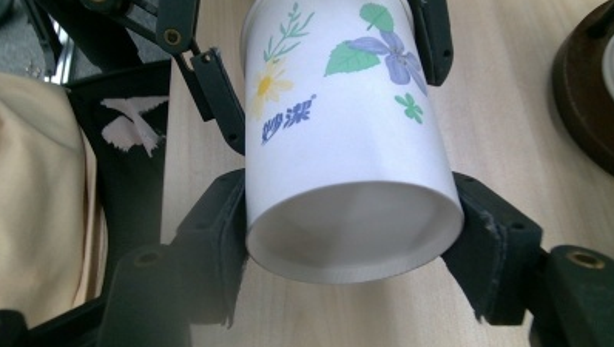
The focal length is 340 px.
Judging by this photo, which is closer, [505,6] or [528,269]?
[528,269]

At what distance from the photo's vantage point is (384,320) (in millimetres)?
146

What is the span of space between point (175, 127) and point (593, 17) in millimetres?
222

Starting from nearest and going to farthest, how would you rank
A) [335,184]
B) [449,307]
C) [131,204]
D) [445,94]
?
[335,184], [449,307], [445,94], [131,204]

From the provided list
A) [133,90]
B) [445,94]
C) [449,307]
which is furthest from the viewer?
[133,90]

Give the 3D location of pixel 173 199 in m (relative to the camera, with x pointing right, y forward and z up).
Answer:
(-0.069, 0.176, -0.014)

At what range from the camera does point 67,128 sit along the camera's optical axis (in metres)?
0.259

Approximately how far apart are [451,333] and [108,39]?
17.38 inches

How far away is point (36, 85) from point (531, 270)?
359 millimetres

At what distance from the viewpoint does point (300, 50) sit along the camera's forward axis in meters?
0.074

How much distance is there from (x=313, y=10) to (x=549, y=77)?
152 mm

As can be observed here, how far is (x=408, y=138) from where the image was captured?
65 millimetres

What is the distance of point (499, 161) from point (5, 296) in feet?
0.898

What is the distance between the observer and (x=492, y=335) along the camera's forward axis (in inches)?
5.45

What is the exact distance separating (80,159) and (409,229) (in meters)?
0.259

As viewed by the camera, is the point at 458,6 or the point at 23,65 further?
the point at 23,65

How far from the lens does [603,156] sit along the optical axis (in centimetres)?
14.5

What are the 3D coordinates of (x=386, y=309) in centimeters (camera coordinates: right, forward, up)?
(3.5, 14.7, -6.0)

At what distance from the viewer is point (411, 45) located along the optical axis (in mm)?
81

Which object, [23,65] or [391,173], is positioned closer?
[391,173]

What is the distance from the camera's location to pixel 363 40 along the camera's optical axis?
7.3 cm

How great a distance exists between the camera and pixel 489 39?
178mm

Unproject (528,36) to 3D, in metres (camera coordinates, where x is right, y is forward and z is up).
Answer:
(0.118, 0.176, 0.073)
